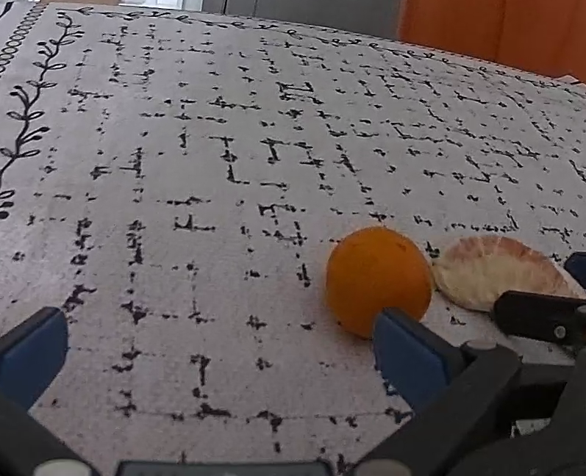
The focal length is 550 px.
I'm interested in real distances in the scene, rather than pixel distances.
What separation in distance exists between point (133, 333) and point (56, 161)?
10.7 cm

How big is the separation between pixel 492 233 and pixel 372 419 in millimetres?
141

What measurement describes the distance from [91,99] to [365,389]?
0.713 ft

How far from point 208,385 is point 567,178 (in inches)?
11.92

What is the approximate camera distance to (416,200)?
11.05 inches

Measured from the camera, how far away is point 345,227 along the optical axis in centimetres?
24.7

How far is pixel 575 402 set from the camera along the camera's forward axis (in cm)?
7.6

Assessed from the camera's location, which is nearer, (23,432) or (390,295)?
(23,432)

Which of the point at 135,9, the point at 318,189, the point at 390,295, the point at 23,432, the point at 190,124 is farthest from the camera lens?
the point at 135,9

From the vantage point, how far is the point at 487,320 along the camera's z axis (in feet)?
0.745

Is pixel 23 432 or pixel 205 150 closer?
pixel 23 432

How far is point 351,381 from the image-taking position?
0.188m

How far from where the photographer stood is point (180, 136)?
277mm

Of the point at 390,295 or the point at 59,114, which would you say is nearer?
the point at 390,295

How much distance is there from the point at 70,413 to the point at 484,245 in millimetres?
184

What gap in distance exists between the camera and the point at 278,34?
0.436 meters

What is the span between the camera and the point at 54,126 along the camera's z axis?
0.260 metres

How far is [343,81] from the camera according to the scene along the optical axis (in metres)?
0.385

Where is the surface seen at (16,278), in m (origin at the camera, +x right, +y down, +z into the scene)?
(-0.099, 0.016, 0.179)

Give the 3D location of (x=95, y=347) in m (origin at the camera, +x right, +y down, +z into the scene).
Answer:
(-0.063, 0.037, 0.168)

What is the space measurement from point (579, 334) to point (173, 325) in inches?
5.81

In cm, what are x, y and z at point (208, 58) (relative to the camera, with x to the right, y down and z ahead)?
(-5.8, -12.5, 36.5)

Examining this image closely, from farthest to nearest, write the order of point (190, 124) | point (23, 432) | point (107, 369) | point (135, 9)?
point (135, 9) → point (190, 124) → point (107, 369) → point (23, 432)
